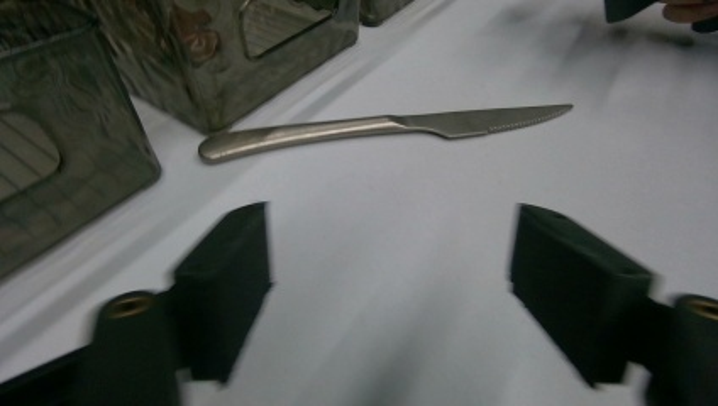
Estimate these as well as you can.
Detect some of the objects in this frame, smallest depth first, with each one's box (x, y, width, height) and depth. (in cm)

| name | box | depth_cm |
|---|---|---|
| metal mesh basket | [0, 0, 159, 277] | 14.1 |
| silver metal knife | [198, 105, 374, 57] | 19.8 |

